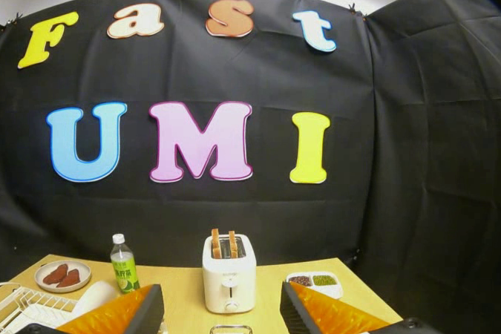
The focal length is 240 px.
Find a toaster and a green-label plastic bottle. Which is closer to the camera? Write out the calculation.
Toaster: at (227, 272), depth ≈ 48.6 cm
Green-label plastic bottle: at (121, 254), depth ≈ 54.5 cm
Compare the depths: 48.6 < 54.5
Closer to the camera: toaster
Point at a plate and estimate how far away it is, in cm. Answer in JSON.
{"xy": [49, 266], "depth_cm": 62.2}
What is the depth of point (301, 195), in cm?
86.1
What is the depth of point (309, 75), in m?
0.80
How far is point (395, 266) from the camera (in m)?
0.77
